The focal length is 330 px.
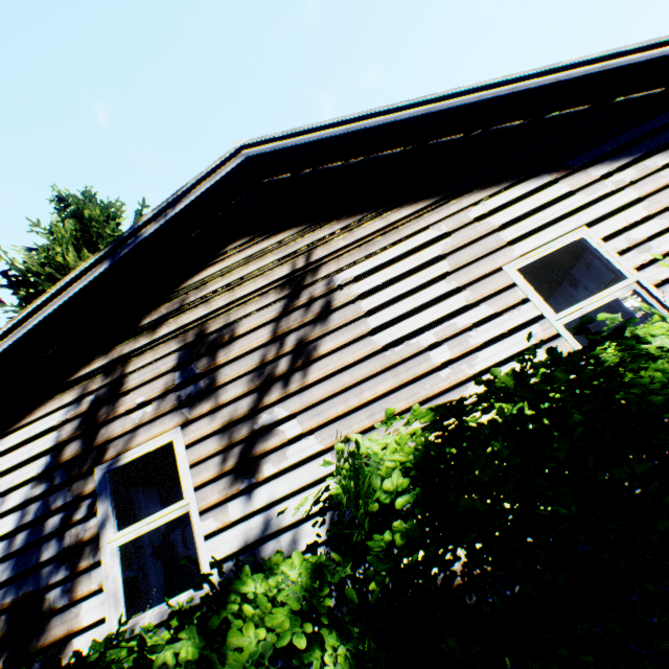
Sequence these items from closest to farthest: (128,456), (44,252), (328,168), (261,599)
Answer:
(261,599)
(128,456)
(328,168)
(44,252)

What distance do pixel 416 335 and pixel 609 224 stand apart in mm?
2486

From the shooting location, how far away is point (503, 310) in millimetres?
3525

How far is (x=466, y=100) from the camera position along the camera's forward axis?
4195mm

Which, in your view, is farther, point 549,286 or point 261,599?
point 549,286

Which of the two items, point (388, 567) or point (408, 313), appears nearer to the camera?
point (388, 567)

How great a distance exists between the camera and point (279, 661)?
2.69 m

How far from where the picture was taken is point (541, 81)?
4082mm

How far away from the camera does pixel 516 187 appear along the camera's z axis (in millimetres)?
4141

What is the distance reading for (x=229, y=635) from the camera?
50.9 inches

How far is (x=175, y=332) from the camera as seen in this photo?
4242 mm

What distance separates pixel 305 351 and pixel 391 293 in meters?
1.20

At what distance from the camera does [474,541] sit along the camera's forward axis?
1.45 meters

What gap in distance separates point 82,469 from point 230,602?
3.42 m

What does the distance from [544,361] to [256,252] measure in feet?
12.4

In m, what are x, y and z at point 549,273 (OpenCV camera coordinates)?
(4.11, -1.17, 6.41)

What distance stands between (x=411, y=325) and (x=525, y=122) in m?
3.41

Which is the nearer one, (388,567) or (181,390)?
(388,567)

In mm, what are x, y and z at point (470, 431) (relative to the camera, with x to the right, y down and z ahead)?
(545, 386, 1336)

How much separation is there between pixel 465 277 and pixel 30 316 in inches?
205

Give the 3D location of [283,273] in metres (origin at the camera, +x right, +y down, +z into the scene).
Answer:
(-0.65, -0.79, 4.30)

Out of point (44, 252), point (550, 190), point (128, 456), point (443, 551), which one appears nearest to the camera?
point (443, 551)

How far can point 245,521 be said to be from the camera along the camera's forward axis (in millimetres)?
3168
